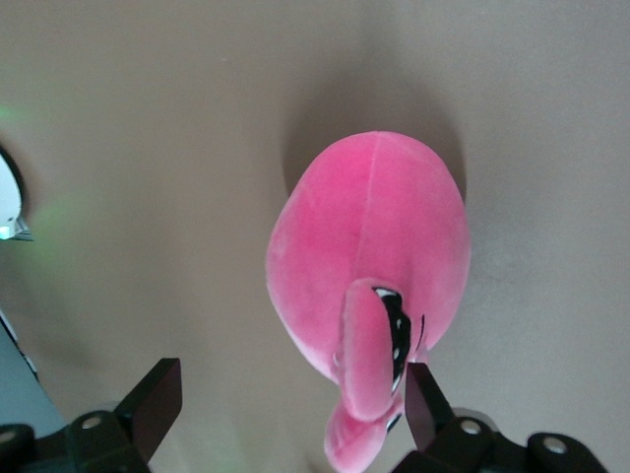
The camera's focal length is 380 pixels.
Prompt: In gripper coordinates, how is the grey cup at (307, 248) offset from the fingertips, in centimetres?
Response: Not in the image.

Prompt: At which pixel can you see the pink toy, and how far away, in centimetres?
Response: (369, 256), 19.6 centimetres

